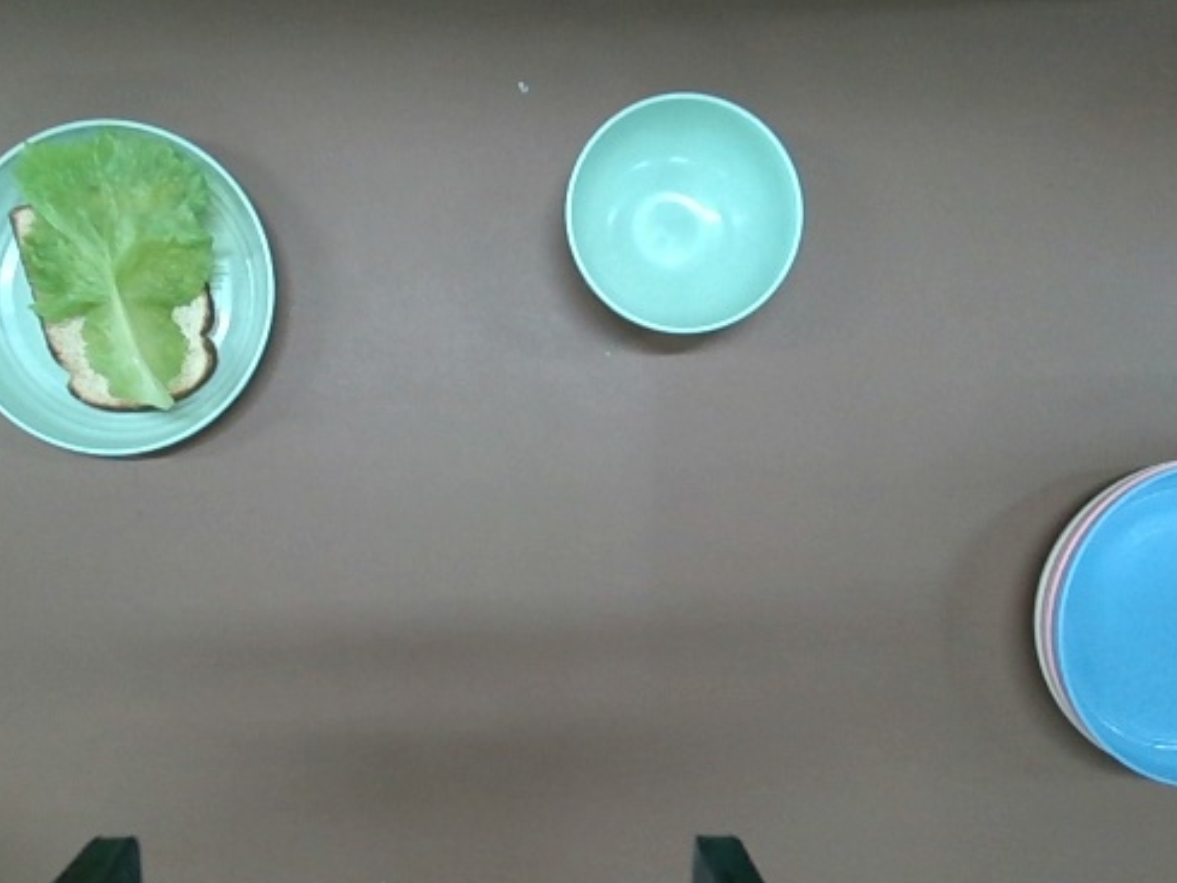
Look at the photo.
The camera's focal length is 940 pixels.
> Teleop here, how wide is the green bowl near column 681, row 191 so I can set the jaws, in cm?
I'd put it at 13.8 centimetres.
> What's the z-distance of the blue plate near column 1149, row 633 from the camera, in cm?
Its depth is about 57.9 centimetres.
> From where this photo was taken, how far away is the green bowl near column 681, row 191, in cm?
Close to 56.5 centimetres.
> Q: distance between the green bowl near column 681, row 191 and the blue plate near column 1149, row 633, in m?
It comes to 0.401 metres.
